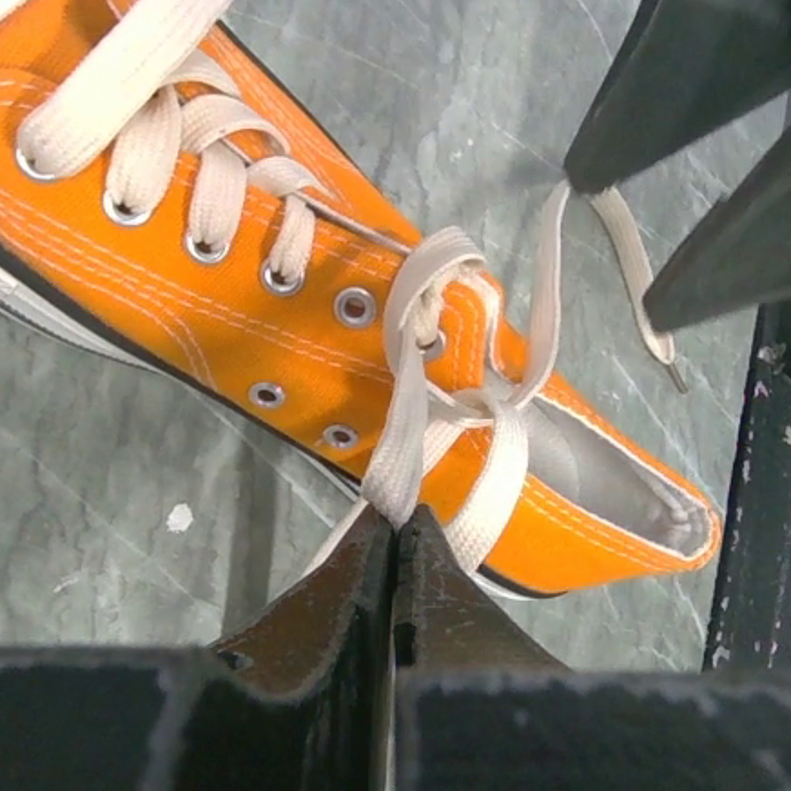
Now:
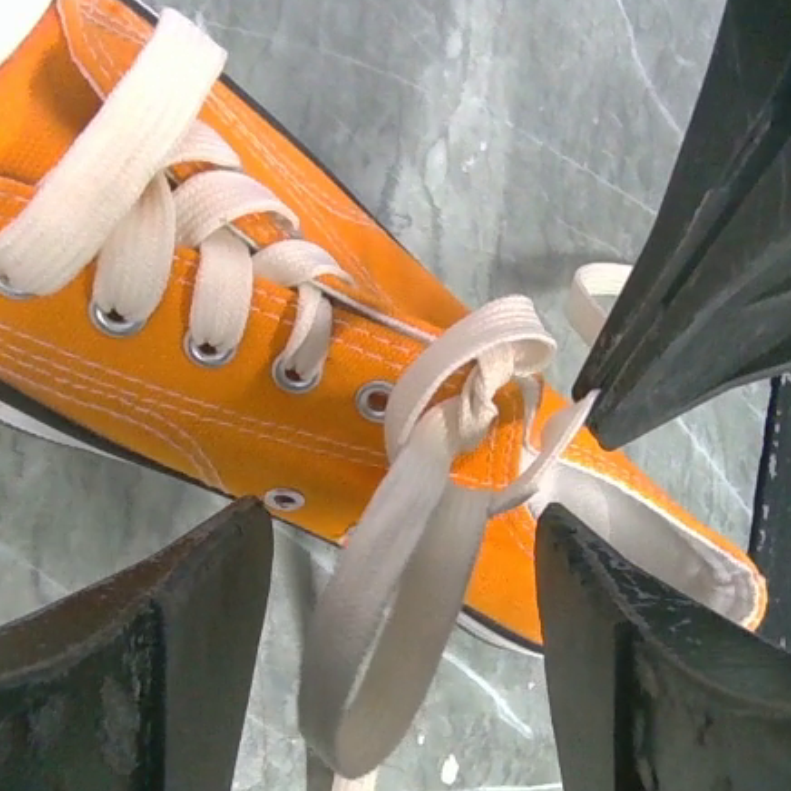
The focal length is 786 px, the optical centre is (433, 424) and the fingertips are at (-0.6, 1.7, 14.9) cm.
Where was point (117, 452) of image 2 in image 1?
[117, 342]
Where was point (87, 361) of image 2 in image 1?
[98, 247]
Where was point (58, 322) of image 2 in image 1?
[75, 207]
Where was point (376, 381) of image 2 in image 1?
[352, 288]
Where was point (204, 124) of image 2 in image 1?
[211, 59]
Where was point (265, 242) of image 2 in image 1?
[258, 157]
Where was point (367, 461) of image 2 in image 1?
[343, 366]
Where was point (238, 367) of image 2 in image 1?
[230, 266]
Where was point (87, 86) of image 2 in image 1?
[110, 11]
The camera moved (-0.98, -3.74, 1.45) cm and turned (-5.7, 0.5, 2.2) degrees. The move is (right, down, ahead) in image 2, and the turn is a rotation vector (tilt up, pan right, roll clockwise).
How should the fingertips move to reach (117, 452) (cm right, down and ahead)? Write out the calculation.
Same point in image 1: (117, 342)
Lens distortion: small
With the camera's turn undone = (117, 342) rotated by (5.7, -0.5, -2.2) degrees = (100, 274)
Disparity in y = 274 - 452 = -178 px
Pixels from centre = 274 - 424 = -150 px
Depth = (focal length * move down - pixels from centre * move ahead) / disparity = (786 * (-3.74) - (-150) * 1.45) / (-178) = (-2939.64 - (-217.5)) / (-178) = -2722.14 / (-178) = 15.3 cm
Right of the camera = (x - centre x) * depth / focal length = (117 - 433) * 15.3 / 786 = -6.2 cm
Down from the camera = (y - centre y) * depth / focal length = (452 - 424) * 15.3 / 786 = 0.5 cm
Offset = (right, down, depth) - fingertips = (-6.2, 0.5, 15.3) - (-0.6, 1.7, 14.9) = (-5.6, -1.2, 0.4) cm
Would the fingertips close on that exact spot? no
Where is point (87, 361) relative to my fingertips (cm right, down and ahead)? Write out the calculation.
Same point in image 1: (98, 247)
Lens distortion: small
With the camera's turn undone = (98, 247) rotated by (5.7, -0.5, -2.2) degrees = (72, 176)
Disparity in y = 176 - 361 = -185 px
Pixels from centre = 176 - 424 = -248 px
Depth = (focal length * move down - pixels from centre * move ahead) / disparity = (786 * (-3.74) - (-248) * 1.45) / (-185) = (-2939.64 - (-359.6)) / (-185) = -2580.04 / (-185) = 13.9 cm
Right of the camera = (x - centre x) * depth / focal length = (87 - 433) * 13.9 / 786 = -6.1 cm
Down from the camera = (y - centre y) * depth / focal length = (361 - 424) * 13.9 / 786 = -1.1 cm
Offset = (right, down, depth) - fingertips = (-6.1, -1.1, 13.9) - (-0.6, 1.7, 14.9) = (-5.5, -2.8, -1.0) cm
Would the fingertips close on that exact spot? no
